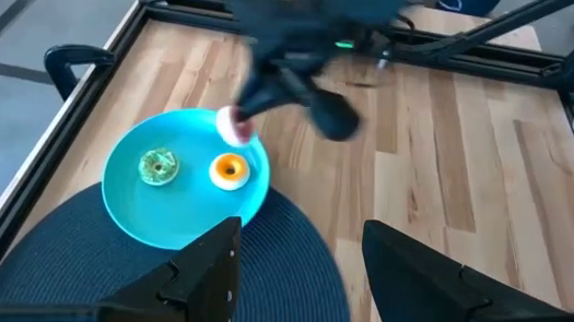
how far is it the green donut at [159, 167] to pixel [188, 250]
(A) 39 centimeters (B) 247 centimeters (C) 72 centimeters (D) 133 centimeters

A

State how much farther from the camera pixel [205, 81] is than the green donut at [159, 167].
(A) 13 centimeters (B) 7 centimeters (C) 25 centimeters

A

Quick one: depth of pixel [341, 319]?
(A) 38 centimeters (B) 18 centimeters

A

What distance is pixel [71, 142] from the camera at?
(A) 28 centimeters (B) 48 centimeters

B

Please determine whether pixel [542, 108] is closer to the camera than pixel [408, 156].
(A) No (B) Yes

A

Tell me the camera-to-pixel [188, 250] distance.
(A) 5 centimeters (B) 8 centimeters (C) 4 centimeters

B

